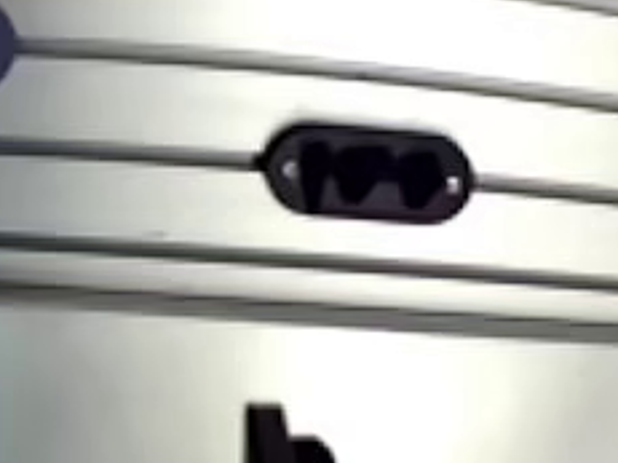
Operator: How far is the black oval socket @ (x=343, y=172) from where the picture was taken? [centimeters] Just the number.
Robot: 47.2
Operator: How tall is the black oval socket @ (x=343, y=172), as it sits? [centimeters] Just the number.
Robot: 3.6
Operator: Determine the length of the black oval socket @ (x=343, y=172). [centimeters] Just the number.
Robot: 10.4
